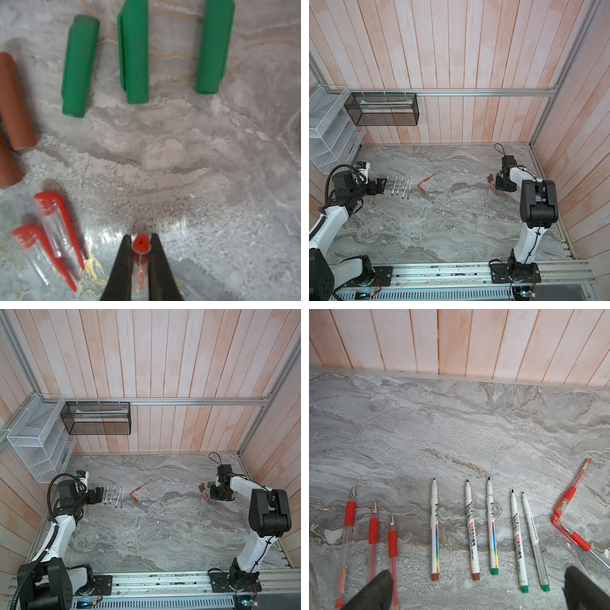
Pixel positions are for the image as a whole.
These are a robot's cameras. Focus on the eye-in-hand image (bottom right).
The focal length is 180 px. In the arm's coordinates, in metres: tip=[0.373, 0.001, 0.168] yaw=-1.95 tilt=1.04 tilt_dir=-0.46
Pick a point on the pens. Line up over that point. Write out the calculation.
Pens: pixel (473, 531)
Where the gripper would land: (457, 590)
Error right in the image ≈ 0.016 m
Error up in the image ≈ 0.065 m
Image right, in the arm's axes = (cos(yaw), sin(yaw)) = (cos(-1.95), sin(-1.95)) = (-0.370, -0.929)
Image up, in the arm's axes = (-sin(yaw), cos(yaw)) = (0.929, -0.370)
Move = error right × image right + error up × image up = 0.016 × (-0.370, -0.929) + 0.065 × (0.929, -0.370) = (0.054, -0.039) m
Target = tip + move = (0.373, 0.001) + (0.054, -0.039) = (0.427, -0.038) m
Length of the move = √(0.054² + (-0.039)²) = 0.067 m
Lined up before moving (within 0.02 m)? 0.067 ≥ 0.02, so no
